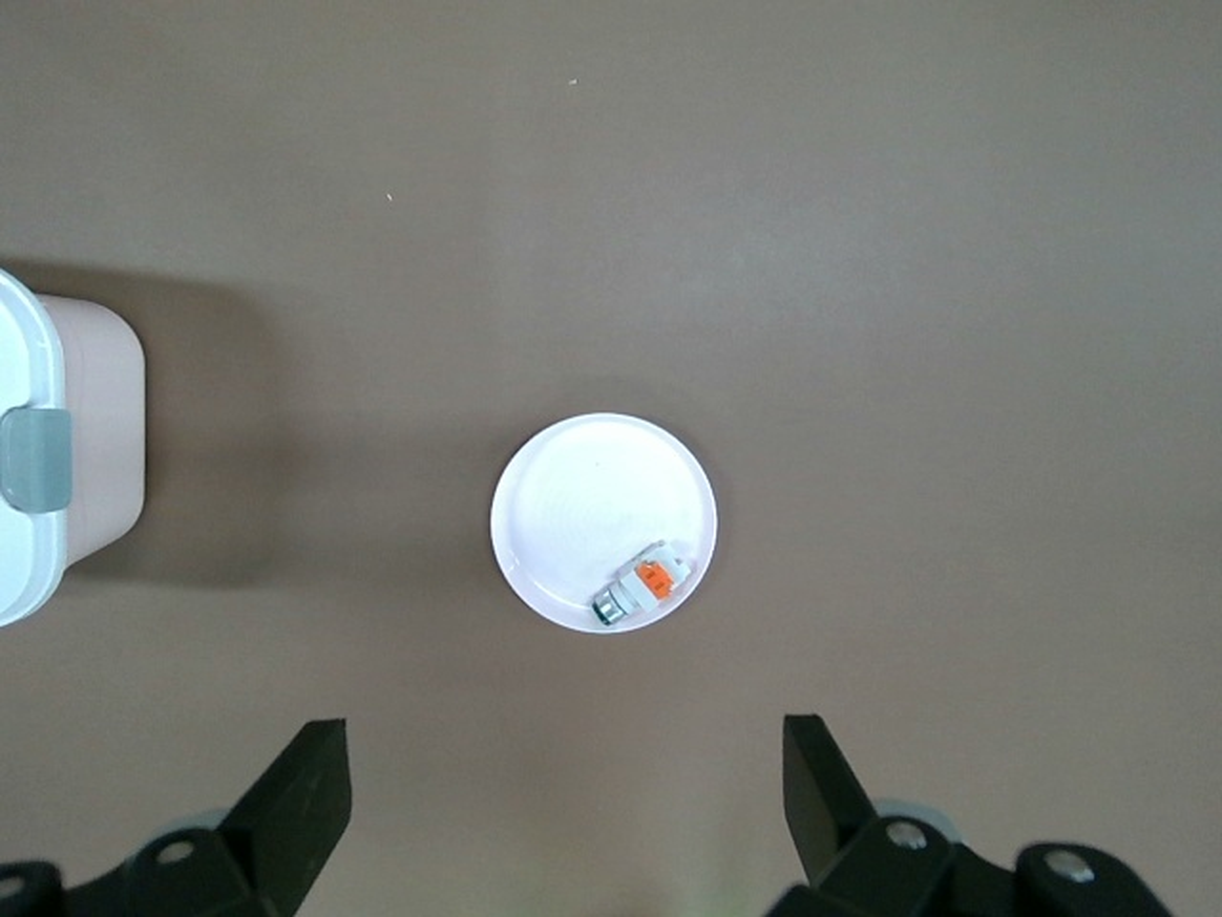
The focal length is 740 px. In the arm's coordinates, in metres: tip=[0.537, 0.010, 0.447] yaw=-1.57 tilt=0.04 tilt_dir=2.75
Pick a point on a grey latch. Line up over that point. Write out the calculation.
Grey latch: at (35, 434)
Spot straight below the gripper: (604, 450)
Offset right in the image ≈ -0.338 m
Offset up in the image ≈ 0.038 m
Image right, in the arm's axes = (cos(yaw), sin(yaw)) = (cos(-1.57), sin(-1.57)) = (0.001, -1.000)
Image up, in the arm's axes = (-sin(yaw), cos(yaw)) = (1.000, 0.001)
Move = offset right * image right + offset up * image up = -0.338 * (0.001, -1.000) + 0.038 * (1.000, 0.001) = (0.038, 0.338) m
Target = tip + move = (0.537, 0.010) + (0.038, 0.338) = (0.575, 0.348) m
Length of the move = sqrt(0.038^2 + 0.338^2) = 0.340 m
Lined up already (within 0.02 m)? 0.340 >= 0.02, so no
